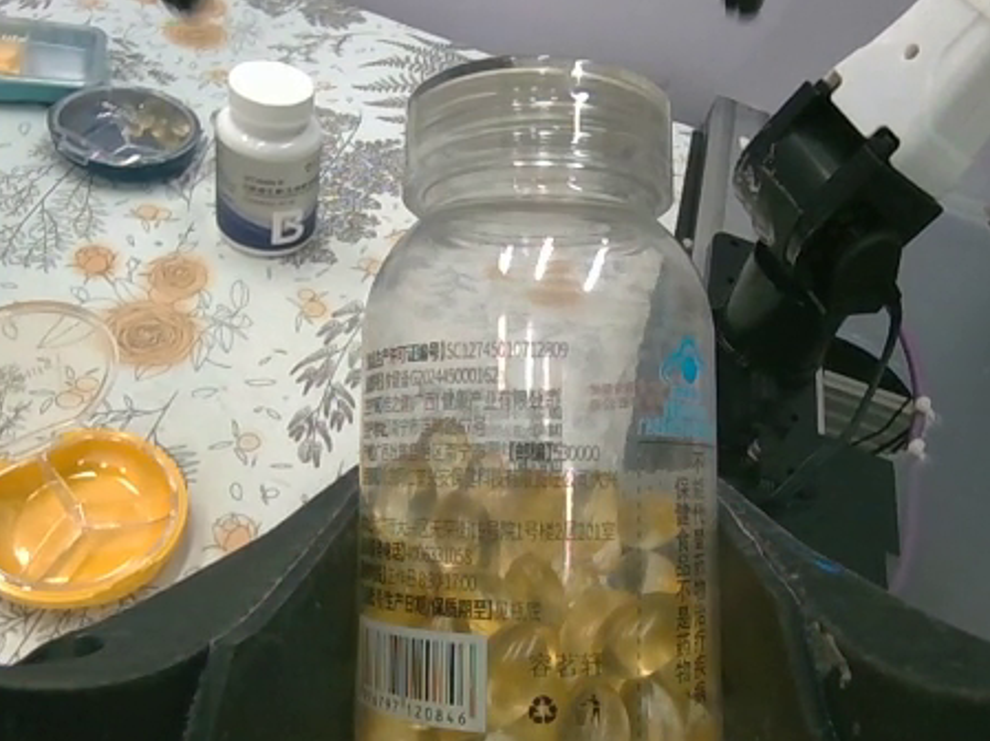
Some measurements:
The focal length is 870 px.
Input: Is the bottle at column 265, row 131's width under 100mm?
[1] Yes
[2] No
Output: 1
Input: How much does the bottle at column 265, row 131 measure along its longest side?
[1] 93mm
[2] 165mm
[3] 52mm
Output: 1
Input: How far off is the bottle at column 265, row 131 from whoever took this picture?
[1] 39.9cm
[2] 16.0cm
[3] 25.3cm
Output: 1
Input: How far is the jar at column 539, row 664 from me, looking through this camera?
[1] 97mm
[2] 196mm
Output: 1
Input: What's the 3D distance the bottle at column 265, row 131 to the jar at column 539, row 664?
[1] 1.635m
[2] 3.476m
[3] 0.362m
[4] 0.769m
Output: 3
